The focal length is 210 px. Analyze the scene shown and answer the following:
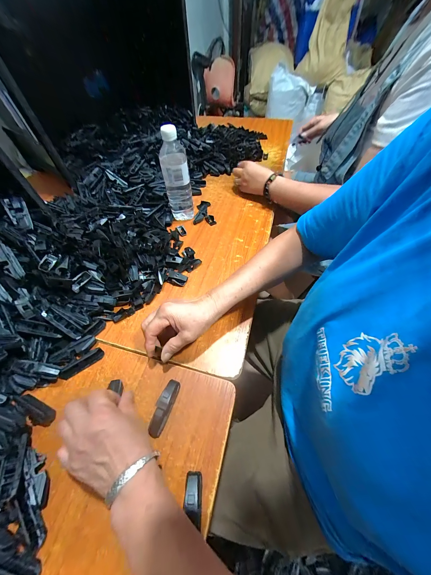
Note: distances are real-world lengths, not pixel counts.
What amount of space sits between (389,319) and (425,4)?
0.75 m

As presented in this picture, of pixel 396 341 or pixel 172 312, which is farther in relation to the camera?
pixel 172 312

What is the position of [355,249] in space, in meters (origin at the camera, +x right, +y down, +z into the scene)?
(0.174, -0.047, 0.255)

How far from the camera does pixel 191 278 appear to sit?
464 millimetres

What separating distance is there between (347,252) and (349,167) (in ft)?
1.28

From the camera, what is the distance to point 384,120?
0.38 m

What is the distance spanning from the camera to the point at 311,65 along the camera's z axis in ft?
6.30

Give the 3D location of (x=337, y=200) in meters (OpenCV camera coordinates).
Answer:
(0.167, -0.119, 0.283)

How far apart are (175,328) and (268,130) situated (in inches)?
41.56

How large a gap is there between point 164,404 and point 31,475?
0.608 ft

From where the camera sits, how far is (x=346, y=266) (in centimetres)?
25.0

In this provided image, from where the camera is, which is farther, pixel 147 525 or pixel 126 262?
pixel 126 262

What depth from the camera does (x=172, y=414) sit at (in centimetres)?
31.7

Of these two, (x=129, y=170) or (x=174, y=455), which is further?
(x=129, y=170)

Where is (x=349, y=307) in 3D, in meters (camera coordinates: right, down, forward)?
(0.147, 0.022, 0.227)

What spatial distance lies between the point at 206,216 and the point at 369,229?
0.43m

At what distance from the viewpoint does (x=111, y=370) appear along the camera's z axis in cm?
35.7

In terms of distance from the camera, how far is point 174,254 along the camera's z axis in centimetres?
47.9

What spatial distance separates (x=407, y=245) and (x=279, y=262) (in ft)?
0.60

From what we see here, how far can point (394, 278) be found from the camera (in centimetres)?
18.9

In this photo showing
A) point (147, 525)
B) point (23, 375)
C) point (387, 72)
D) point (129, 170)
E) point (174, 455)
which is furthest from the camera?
point (129, 170)

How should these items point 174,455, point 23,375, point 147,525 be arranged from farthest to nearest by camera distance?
point 23,375 → point 174,455 → point 147,525

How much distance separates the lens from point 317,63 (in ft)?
6.15
